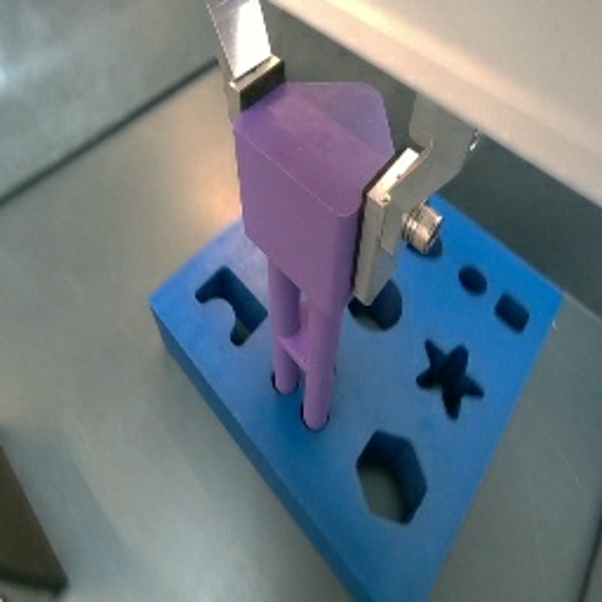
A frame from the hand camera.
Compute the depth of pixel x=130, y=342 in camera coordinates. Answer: 30.2 cm.
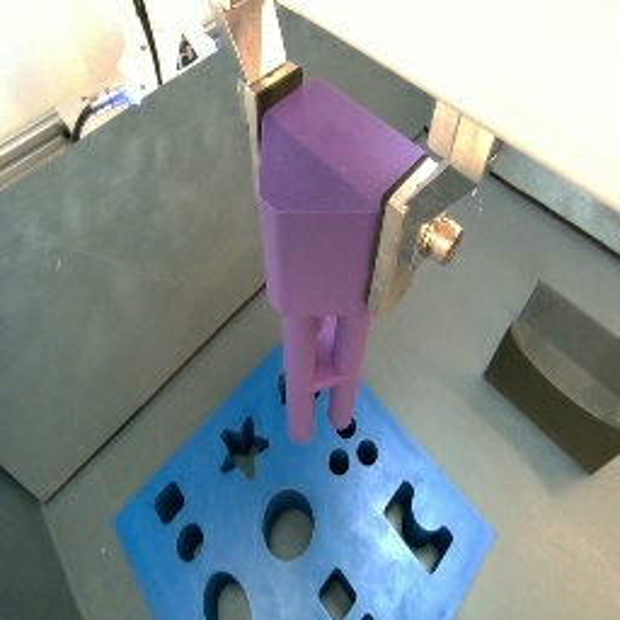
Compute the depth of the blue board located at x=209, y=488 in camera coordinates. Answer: 32.4 cm.
